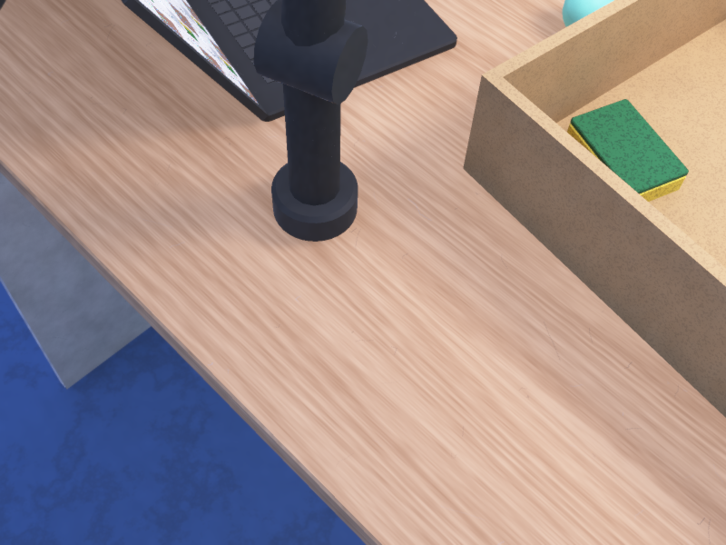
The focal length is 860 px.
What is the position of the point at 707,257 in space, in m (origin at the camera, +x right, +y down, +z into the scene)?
(0.247, -0.011, 0.621)

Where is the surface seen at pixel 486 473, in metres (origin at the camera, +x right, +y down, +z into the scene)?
(0.094, 0.152, 0.652)

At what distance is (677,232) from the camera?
63.2 cm

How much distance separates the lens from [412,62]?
88.3cm

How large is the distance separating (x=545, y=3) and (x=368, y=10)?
0.198 m

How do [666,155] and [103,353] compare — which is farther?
[103,353]

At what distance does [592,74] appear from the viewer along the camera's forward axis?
0.820m

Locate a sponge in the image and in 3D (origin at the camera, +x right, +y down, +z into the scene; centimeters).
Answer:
[630, 149], at (24.6, -11.3, 79.4)

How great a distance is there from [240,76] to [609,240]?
396mm

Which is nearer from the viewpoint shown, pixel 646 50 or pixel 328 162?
pixel 328 162

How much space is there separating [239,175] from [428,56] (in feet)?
0.795

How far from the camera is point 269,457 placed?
1552 mm

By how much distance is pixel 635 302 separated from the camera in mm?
703

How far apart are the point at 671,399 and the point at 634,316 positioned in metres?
0.072

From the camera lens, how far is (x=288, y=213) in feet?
2.426

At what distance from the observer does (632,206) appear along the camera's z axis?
645 mm

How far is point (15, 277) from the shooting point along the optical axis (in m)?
1.313

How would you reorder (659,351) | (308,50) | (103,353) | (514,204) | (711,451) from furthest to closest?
(103,353) → (514,204) → (659,351) → (711,451) → (308,50)
